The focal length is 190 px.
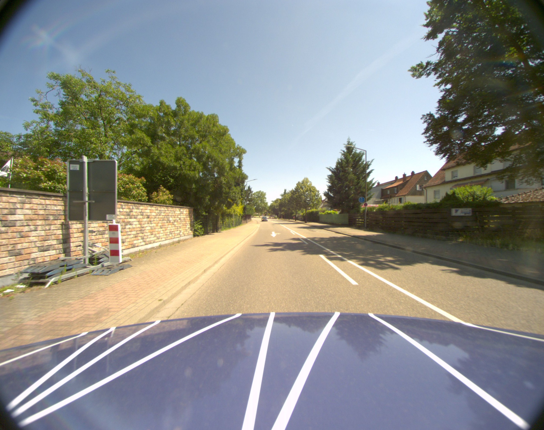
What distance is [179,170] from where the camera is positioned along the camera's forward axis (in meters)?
12.2

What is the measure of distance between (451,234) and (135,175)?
19197 millimetres

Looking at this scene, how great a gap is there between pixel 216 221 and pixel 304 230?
9.22m

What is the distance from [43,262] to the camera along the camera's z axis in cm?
454

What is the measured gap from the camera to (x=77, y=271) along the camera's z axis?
4632 millimetres

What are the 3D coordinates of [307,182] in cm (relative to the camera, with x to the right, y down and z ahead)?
(678, -684, 3736)

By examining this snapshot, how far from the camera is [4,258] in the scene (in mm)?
3891

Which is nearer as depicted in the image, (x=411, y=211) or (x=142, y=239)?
(x=142, y=239)

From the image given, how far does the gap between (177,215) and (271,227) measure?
1637cm

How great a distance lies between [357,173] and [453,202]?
45.5 ft

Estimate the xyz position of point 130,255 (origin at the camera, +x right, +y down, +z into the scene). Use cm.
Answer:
(-545, 145, 729)

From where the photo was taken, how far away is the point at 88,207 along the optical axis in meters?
4.83

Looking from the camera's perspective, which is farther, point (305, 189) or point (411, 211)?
point (305, 189)

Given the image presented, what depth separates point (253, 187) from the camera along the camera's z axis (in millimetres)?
53959

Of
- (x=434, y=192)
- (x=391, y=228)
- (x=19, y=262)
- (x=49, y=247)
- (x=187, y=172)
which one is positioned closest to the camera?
(x=19, y=262)

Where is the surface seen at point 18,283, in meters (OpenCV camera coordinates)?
(-5.13, 1.34, 3.86)

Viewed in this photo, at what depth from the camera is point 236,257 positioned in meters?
7.87

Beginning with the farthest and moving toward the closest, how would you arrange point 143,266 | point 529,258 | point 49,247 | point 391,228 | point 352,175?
point 352,175
point 391,228
point 529,258
point 143,266
point 49,247

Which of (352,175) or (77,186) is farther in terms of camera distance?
(352,175)

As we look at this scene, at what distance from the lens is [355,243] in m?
11.3

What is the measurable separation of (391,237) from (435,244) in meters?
3.31

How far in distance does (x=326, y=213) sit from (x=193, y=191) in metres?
26.8

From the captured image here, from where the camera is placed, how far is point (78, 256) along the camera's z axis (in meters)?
5.35
